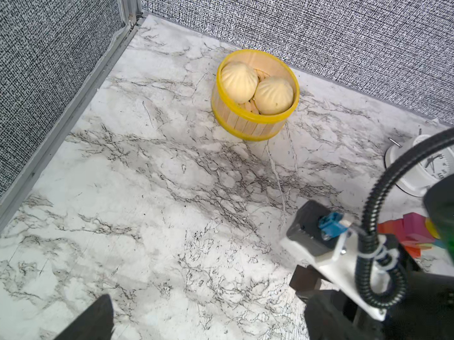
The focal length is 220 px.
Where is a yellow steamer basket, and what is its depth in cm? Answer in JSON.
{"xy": [251, 126], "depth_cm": 39.8}
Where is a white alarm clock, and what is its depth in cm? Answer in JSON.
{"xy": [441, 164], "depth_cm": 43.1}
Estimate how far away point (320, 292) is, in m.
0.230
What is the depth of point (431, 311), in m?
0.152
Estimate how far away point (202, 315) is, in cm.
30.8
